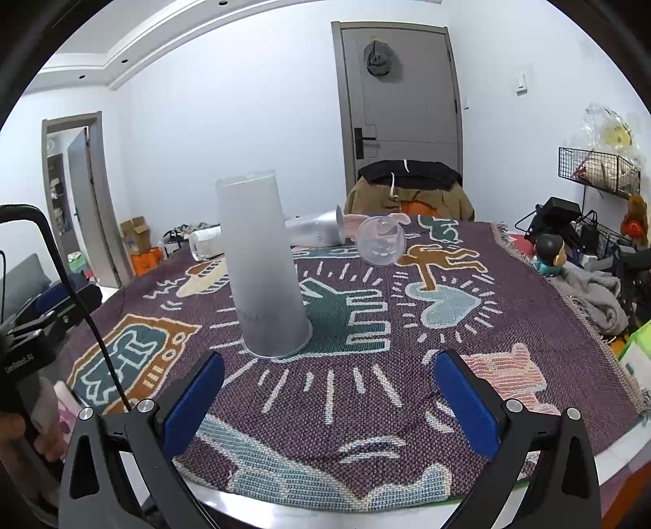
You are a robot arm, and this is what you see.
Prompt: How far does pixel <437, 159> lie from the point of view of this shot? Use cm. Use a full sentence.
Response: Pixel <437, 159> is at a depth of 156.7 cm.

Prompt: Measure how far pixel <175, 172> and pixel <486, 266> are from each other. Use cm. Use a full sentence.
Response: Measured point to point, pixel <175, 172> and pixel <486, 266> are 236.8 cm apart.

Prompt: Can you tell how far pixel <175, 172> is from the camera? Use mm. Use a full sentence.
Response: Seen from the camera, pixel <175, 172> lies at a depth of 1791 mm.

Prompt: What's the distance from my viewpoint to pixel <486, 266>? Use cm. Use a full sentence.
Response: From the lens, pixel <486, 266> is about 39.6 cm away.

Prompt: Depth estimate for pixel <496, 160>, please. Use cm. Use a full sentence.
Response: From the lens, pixel <496, 160> is about 104.9 cm away.

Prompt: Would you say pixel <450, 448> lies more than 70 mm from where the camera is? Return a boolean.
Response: true

